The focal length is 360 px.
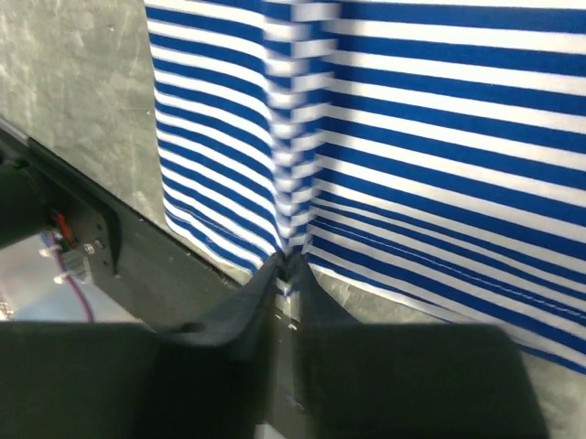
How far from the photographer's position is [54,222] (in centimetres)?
30.9

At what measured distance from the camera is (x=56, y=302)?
0.466m

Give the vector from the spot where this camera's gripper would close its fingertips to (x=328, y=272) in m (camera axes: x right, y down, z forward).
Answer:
(0.019, 0.008, 0.026)

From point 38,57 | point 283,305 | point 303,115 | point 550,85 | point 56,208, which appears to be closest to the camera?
point 550,85

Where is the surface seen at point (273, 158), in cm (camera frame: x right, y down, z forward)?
(-1.1, -2.4, 14.8)

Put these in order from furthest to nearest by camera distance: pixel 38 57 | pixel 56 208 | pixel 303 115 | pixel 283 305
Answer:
pixel 56 208 → pixel 38 57 → pixel 283 305 → pixel 303 115

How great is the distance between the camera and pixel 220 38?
149 mm

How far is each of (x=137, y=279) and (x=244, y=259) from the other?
0.447 ft

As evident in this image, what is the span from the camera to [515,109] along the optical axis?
0.341 feet

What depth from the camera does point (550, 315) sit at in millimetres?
125

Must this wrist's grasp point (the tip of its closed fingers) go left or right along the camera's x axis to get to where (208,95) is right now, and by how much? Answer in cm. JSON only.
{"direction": "left", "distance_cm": 3.7}

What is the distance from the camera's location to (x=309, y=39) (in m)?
0.119

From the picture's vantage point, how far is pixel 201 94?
6.65 inches

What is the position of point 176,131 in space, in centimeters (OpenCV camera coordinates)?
(-6.6, -4.6, 19.0)

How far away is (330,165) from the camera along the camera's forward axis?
145 millimetres

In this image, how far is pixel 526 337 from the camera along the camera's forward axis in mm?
132

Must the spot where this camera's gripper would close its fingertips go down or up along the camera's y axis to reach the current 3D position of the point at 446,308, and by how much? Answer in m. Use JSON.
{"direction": "down", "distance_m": 0.019}

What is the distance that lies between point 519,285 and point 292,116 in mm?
101

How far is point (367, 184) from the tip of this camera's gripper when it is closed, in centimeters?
4.5

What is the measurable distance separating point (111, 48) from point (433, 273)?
199mm

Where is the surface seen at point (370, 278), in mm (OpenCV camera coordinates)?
(32, 28, 163)

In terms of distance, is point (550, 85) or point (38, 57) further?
point (38, 57)

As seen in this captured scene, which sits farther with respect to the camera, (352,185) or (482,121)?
(352,185)

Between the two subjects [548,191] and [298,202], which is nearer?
[548,191]

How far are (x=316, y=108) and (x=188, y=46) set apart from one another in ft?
0.237

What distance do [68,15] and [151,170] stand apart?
9.6 cm

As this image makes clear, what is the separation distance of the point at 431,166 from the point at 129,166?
0.192 metres
